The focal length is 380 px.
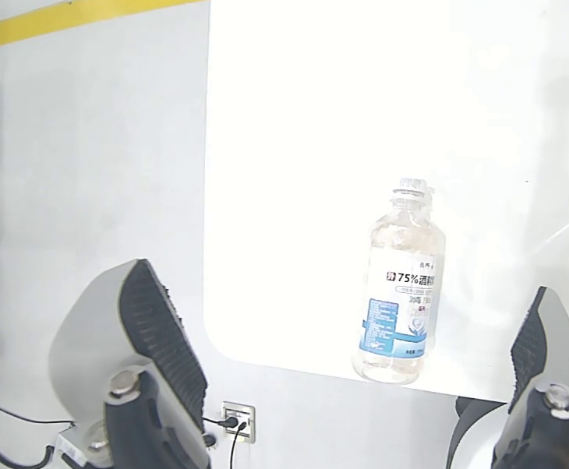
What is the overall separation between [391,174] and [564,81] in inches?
6.72

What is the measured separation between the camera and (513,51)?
0.316 m

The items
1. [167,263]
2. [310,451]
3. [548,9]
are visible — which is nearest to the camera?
[548,9]

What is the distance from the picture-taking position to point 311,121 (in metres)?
0.397

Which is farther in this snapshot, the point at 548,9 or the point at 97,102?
the point at 97,102

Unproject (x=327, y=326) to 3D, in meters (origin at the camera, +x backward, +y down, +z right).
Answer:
(-0.385, 0.097, 0.045)

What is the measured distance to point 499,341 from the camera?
1.026 ft

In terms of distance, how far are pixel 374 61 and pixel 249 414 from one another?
1.025 meters

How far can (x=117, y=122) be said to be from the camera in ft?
4.344

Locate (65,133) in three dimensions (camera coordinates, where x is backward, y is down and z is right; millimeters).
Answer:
(-1420, -342, -747)

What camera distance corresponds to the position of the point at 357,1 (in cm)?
37.9

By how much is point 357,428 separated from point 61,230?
1204 millimetres

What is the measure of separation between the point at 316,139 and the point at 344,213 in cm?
8.2

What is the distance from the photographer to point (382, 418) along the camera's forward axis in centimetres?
93.0

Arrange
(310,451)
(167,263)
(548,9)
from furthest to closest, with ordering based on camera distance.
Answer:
(167,263), (310,451), (548,9)

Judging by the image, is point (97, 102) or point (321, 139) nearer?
point (321, 139)

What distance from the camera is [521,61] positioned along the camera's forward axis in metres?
0.313

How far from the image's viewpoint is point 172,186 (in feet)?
4.032

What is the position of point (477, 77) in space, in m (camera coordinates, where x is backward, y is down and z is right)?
(-0.329, -0.146, 0.175)

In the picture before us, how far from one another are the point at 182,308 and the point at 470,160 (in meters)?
1.046

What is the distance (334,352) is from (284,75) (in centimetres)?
29.6

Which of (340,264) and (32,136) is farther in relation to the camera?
(32,136)

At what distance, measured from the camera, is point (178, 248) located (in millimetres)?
1216
